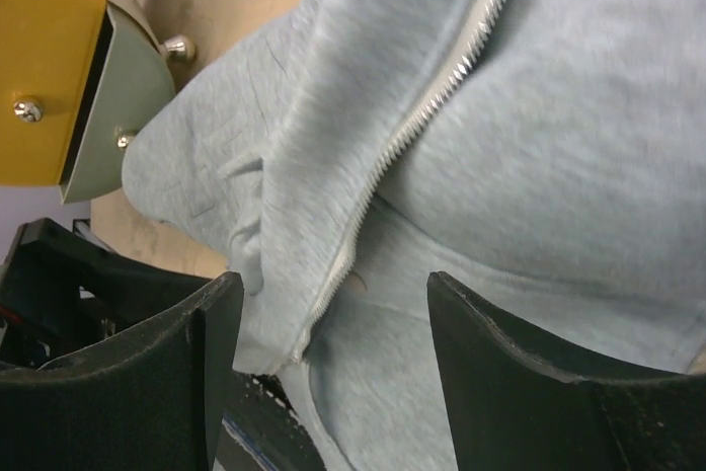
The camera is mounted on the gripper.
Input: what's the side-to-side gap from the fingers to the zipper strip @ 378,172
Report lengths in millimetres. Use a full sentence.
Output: For the fingers to line up with the zipper strip @ 378,172, the hand should shift 16 millimetres right.
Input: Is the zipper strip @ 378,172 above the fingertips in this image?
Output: Yes.
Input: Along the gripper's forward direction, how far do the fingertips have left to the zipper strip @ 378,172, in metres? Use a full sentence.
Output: The approach-axis offset between the TCP and the zipper strip @ 378,172 is 0.036 metres.
